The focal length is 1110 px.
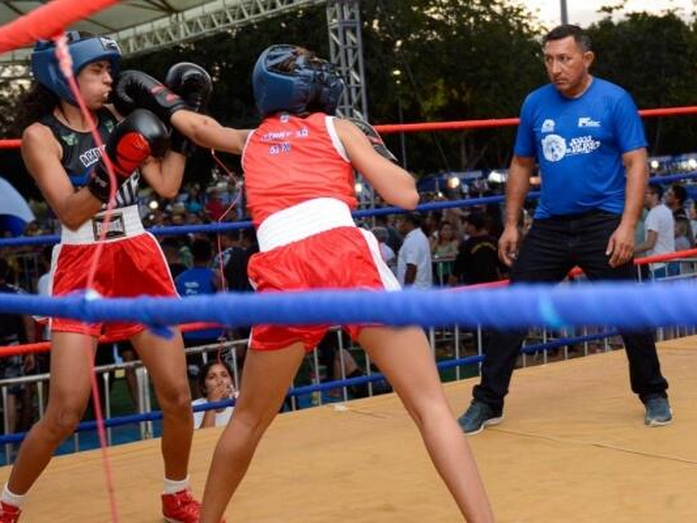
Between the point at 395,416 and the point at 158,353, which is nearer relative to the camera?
the point at 158,353

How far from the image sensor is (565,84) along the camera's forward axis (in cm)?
366

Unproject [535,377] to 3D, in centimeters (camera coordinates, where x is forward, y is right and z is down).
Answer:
(474, 80, 49)

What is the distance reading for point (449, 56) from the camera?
25.9 m

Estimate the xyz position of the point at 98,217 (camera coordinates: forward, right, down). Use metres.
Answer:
(2.84, -0.64, -0.11)

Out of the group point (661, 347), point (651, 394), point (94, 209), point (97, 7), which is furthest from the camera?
point (661, 347)

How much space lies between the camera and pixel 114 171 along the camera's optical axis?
2.33 meters

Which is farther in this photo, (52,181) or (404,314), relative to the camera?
(52,181)

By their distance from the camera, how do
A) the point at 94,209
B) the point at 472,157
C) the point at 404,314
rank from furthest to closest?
the point at 472,157 > the point at 94,209 > the point at 404,314

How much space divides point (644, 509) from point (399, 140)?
87.6 feet

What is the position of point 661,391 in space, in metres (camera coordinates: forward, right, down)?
(3.70, 1.04, 0.43)

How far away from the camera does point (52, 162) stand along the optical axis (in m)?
2.70

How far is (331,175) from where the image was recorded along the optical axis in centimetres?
248

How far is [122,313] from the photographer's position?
61.2 inches

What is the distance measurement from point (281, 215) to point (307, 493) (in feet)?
3.53

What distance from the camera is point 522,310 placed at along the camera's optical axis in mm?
1088

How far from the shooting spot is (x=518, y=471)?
327 cm

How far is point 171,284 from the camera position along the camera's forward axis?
2925 millimetres

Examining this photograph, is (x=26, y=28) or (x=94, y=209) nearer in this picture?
(x=26, y=28)

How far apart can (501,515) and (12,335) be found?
14.9ft

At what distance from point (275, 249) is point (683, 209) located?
7255 mm

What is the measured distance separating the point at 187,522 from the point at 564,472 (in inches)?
42.6

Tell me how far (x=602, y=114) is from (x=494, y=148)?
30.2 metres
